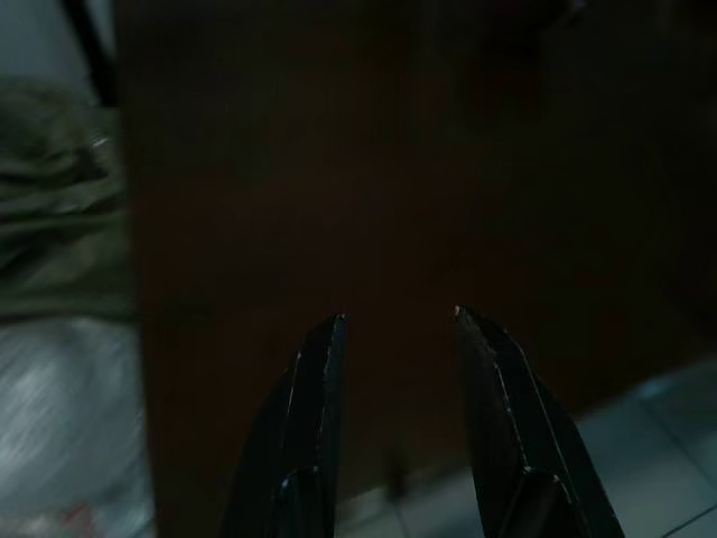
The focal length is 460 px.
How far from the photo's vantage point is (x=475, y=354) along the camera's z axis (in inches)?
3.71

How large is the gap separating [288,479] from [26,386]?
0.72 metres

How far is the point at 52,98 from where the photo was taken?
2.643 ft

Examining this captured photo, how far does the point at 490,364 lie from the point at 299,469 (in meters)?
0.04

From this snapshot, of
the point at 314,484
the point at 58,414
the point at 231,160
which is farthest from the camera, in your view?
the point at 58,414

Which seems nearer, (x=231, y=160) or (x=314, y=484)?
(x=314, y=484)

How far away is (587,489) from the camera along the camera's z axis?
6.7 cm

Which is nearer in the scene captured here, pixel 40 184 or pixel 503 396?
pixel 503 396

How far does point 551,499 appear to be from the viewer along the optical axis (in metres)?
0.07

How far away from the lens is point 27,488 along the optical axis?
1.976 feet

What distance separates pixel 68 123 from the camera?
0.77m

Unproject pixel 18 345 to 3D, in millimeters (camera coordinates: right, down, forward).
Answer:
(-490, 114, 653)

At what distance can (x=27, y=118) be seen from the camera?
2.528ft

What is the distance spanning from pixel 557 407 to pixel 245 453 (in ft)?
0.17

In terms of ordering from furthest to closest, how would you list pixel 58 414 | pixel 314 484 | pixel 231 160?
1. pixel 58 414
2. pixel 231 160
3. pixel 314 484

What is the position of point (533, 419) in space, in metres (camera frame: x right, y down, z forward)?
(0.027, 0.024, 0.072)

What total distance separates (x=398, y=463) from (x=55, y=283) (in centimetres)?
73.4

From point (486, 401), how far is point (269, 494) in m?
0.04

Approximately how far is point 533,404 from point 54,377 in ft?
2.33

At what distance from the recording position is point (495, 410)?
0.257 ft

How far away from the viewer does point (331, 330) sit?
102mm

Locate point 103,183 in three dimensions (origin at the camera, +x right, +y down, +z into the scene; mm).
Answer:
(-399, -128, 707)
